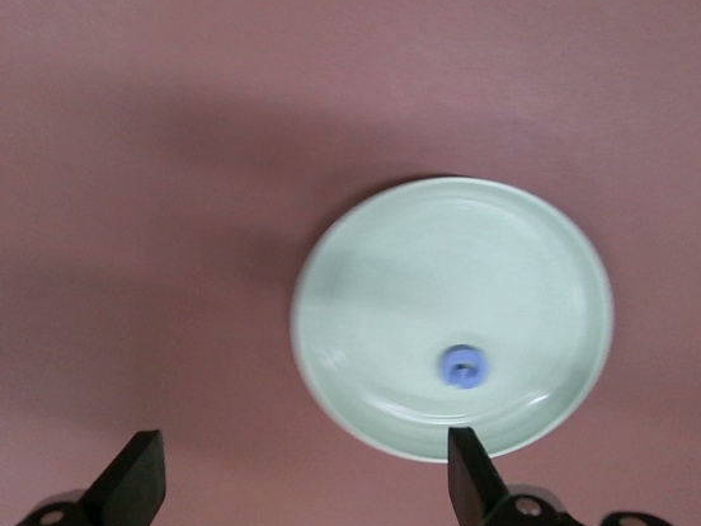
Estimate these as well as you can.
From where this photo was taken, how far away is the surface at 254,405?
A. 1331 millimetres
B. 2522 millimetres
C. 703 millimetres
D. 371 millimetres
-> D. 371 millimetres
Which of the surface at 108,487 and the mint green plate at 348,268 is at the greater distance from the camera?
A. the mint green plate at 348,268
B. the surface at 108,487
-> A. the mint green plate at 348,268
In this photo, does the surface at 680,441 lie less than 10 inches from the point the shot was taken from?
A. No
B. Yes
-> A. No
